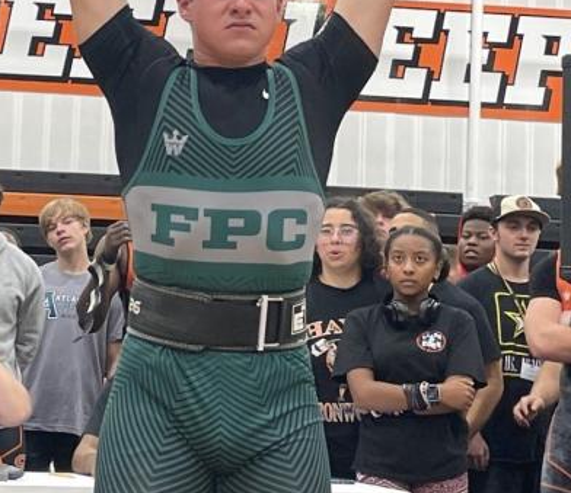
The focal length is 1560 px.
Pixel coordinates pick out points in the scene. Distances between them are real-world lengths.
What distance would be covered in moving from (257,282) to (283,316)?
0.23 feet

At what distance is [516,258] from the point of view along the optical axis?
17.0ft

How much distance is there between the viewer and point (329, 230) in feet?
15.2

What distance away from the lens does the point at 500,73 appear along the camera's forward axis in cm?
1064

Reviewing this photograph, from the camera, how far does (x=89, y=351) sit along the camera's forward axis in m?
5.59

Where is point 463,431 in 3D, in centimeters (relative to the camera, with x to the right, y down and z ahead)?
(49, 51, 435)

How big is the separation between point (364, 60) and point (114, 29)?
41cm

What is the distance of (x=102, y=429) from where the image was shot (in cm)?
239

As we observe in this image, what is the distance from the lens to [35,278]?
5.37 meters

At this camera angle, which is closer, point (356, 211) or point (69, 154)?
point (356, 211)

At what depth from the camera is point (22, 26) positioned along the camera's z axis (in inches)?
394

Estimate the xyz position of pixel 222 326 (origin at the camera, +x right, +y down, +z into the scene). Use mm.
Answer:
(-95, 119, 2331)

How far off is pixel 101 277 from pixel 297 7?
17.4 ft

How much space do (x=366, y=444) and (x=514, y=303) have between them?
1.01 m

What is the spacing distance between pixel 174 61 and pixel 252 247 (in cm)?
34

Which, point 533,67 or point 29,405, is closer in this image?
point 29,405

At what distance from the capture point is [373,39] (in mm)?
2532

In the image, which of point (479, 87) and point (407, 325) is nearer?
point (407, 325)

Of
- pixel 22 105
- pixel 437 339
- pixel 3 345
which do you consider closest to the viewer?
pixel 437 339

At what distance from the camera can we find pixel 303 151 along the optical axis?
2.40 m

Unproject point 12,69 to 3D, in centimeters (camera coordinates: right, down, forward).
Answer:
(-177, -115, 1002)

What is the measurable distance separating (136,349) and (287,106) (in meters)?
0.44

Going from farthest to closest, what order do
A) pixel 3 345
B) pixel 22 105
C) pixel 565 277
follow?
pixel 22 105
pixel 3 345
pixel 565 277
